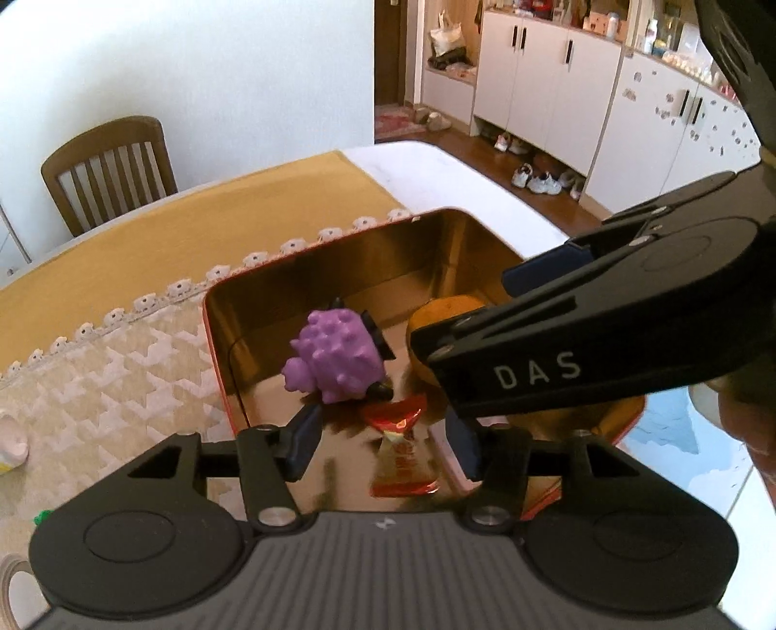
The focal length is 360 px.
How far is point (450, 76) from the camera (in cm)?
218.8
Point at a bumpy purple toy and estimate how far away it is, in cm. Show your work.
Location: (338, 362)
Edge pixels: (285, 363), (377, 348)
Span in pixels = sqrt((377 - 285)^2 + (363 - 348)^2) = 93 px
Real span: about 4.8 cm
Depth = focal length * real span / span in pixels = 360 * 4.8 / 93 = 18.6 cm
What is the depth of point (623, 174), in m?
1.42
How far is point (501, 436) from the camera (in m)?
0.10
